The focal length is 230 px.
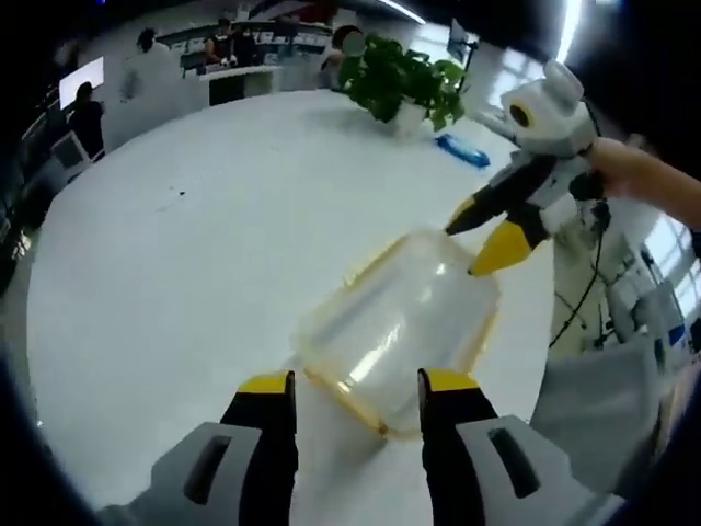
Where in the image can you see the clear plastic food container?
(400, 323)

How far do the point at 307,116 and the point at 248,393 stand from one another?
2.398 feet

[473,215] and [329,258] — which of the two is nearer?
[473,215]

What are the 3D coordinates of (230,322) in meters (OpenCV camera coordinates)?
(-0.123, 0.057, 0.196)

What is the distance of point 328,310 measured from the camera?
0.23 metres

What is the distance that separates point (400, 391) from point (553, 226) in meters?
0.19

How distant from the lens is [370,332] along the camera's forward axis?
0.22 metres

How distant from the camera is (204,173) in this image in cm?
33.6

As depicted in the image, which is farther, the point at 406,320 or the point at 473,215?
the point at 406,320

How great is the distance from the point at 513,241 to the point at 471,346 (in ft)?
0.46

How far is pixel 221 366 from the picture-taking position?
0.552ft

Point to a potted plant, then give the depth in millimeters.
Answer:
[400,79], 420 millimeters

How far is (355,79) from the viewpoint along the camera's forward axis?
48.4 centimetres

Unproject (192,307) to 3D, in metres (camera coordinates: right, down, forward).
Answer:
(-0.172, 0.045, 0.194)

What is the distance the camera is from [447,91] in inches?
18.56

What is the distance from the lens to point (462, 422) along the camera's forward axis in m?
0.06

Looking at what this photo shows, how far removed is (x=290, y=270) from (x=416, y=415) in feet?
0.65

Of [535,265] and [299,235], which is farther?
[535,265]

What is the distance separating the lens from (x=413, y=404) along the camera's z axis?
0.18 m

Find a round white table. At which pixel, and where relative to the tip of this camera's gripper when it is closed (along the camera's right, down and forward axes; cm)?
(197,252), offset (-19.2, -6.4, 11.1)
